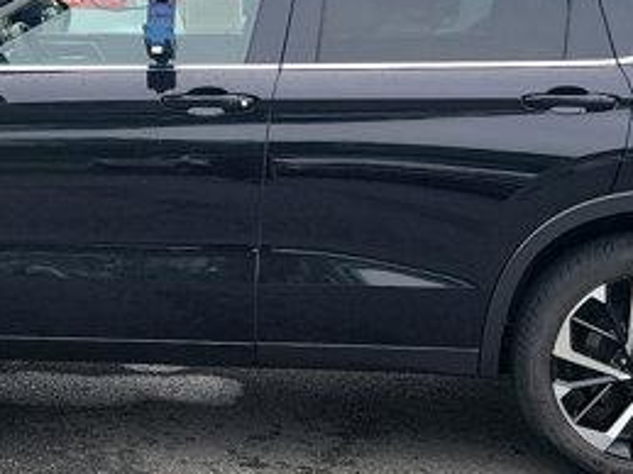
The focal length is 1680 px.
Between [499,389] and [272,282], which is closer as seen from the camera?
[272,282]

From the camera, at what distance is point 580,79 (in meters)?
5.07

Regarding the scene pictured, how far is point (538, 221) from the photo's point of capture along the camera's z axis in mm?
5067

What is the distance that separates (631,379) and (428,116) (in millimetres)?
1009

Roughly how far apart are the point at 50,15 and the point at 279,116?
80cm

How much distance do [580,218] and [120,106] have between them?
141 centimetres

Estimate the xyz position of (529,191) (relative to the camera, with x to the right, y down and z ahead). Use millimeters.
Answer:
(633, -135, 5044)

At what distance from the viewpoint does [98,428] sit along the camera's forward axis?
18.4 feet

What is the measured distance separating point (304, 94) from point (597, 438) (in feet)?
4.52

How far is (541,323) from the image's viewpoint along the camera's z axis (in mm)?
5114

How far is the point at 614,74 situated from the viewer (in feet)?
16.7

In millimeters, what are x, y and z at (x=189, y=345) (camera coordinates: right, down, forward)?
(-387, 331, 5108)

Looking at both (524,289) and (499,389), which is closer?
(524,289)

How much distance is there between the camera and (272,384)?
6.26m

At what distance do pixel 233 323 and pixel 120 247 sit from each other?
409mm

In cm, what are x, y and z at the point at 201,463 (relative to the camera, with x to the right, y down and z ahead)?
(-36, 71, 528)

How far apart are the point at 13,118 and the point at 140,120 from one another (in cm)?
39

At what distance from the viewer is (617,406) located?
17.0 ft

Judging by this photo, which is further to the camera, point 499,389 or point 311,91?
point 499,389

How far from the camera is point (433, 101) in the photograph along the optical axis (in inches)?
199

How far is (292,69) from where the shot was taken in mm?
5057
